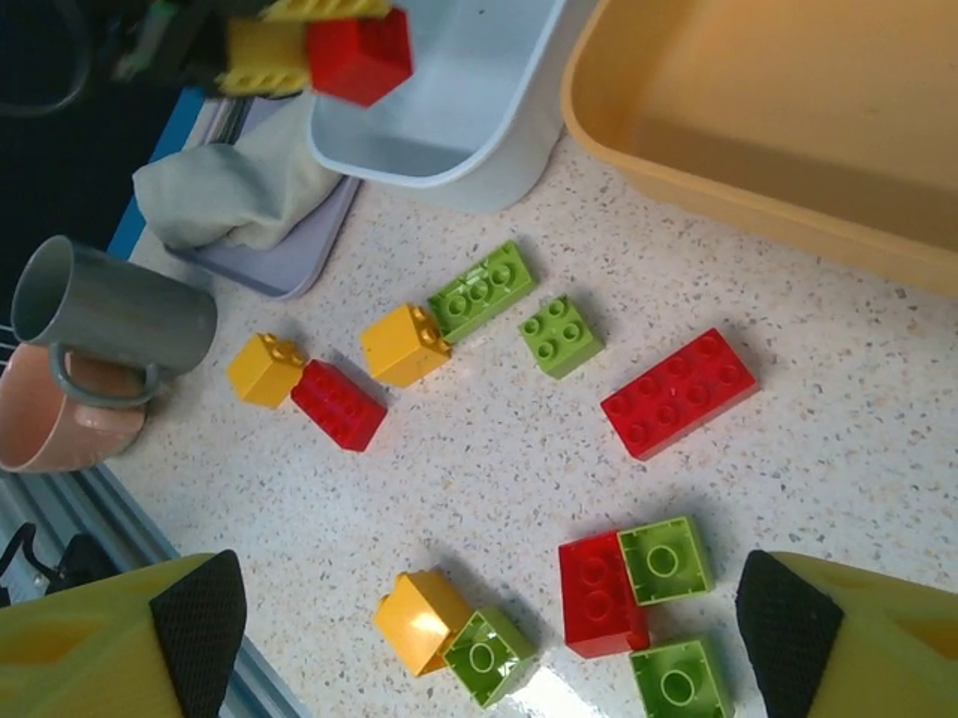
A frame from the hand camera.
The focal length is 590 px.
Prompt: If a card slides sideways across the lens and the yellow brick at 264,373 is still visible after the green brick at 500,280 is hidden, which side did the card come from, right or left?
Response: Right

Prompt: If I put my fingers on the left side of the green brick at 500,280, from the camera's view, are they between the green brick at 500,280 and the yellow brick at 264,373?
Response: Yes

Prompt: Scanning upward from the bottom edge of the image, which of the yellow lego at 424,614 or the yellow brick at 264,373 do you hit first?
Response: The yellow lego

Prompt: If the photo is cropped starting at the lower edge, would the yellow lego at 424,614 be removed before the yellow brick at 264,373?
Response: Yes

